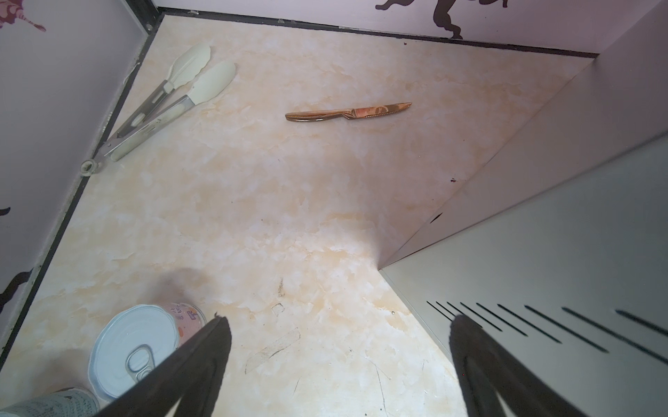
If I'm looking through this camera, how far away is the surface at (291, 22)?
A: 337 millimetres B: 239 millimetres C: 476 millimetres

C

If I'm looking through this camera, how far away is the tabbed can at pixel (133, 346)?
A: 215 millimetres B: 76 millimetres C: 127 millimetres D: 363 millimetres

A

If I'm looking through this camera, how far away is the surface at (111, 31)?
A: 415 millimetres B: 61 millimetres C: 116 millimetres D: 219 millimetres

A

